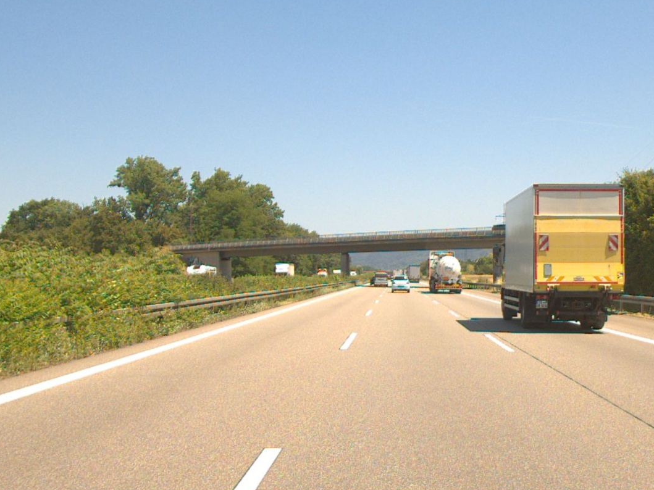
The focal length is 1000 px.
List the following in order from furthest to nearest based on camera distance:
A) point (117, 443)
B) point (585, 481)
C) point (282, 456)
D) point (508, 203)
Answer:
point (508, 203) > point (117, 443) > point (282, 456) > point (585, 481)

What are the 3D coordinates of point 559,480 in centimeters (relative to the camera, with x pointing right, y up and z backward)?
(178, -172, -750)

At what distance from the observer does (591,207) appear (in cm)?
2621

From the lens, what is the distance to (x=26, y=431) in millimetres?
9946

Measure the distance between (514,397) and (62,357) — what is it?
8.40m

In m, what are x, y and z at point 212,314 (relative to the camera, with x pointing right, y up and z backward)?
(-3.60, -2.09, -31.91)

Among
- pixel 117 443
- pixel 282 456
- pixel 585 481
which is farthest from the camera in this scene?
pixel 117 443

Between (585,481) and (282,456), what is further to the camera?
(282,456)

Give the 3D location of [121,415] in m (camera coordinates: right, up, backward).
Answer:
(-2.20, -1.75, -10.98)

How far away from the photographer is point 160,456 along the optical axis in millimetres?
8486

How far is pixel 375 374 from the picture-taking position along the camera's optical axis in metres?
15.3

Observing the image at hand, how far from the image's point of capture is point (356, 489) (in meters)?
7.08

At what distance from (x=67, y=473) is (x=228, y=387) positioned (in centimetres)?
579

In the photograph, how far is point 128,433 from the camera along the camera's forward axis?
31.6 ft

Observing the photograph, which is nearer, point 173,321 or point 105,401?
point 105,401

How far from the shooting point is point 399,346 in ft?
70.1

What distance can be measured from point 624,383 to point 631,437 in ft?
16.2

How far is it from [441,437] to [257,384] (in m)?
5.05

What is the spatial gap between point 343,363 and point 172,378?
11.4 feet

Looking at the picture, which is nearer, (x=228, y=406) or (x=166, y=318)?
(x=228, y=406)

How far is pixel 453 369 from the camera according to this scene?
15.9 metres

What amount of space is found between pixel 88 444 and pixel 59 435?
0.68 metres

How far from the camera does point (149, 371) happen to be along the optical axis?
15.9m
